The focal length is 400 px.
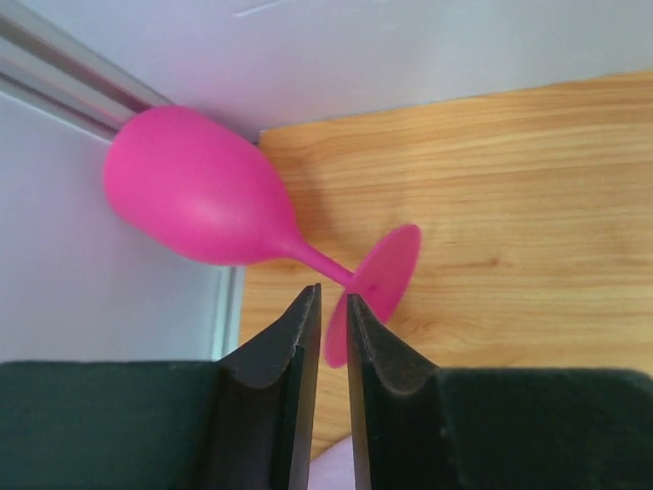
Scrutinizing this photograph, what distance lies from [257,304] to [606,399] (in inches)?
9.36

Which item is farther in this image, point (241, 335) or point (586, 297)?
point (241, 335)

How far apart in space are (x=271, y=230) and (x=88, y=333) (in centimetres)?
12.6

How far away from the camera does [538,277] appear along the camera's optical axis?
192 mm

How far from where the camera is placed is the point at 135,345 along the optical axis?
0.251m

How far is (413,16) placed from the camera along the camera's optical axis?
0.171m

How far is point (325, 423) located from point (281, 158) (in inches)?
6.67

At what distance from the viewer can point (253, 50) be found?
20.2 centimetres

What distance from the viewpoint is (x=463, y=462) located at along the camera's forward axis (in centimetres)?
2.9

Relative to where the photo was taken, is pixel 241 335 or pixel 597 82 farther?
pixel 241 335

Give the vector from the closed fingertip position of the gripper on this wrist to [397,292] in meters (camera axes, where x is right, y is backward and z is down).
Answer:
(0.035, -0.059, 0.004)

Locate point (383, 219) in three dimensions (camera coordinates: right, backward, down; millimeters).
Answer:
(29, -232, -17)

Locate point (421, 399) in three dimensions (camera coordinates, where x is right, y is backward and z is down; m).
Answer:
(0.009, -0.039, 0.015)

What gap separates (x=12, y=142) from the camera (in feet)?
0.631

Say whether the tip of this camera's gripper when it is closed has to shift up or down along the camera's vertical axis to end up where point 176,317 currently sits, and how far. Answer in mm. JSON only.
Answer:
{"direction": "down", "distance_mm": 30}

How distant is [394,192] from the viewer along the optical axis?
0.232m

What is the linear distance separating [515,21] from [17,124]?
238 millimetres

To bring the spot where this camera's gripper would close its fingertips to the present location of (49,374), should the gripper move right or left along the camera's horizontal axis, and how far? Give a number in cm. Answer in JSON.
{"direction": "left", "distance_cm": 2.3}

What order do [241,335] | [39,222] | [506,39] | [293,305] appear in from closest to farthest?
1. [293,305]
2. [506,39]
3. [39,222]
4. [241,335]

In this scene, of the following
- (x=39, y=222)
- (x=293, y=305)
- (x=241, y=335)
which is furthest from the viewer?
(x=241, y=335)

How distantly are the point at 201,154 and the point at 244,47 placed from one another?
5.9cm

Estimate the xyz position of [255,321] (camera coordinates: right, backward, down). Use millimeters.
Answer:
(-50, -256, 46)

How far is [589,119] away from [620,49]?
3.1 cm

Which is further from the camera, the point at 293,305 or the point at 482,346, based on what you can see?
the point at 482,346

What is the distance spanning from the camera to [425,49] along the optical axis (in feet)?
0.626

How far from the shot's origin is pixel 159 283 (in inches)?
10.60

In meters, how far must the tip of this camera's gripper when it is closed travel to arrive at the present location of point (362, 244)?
0.090
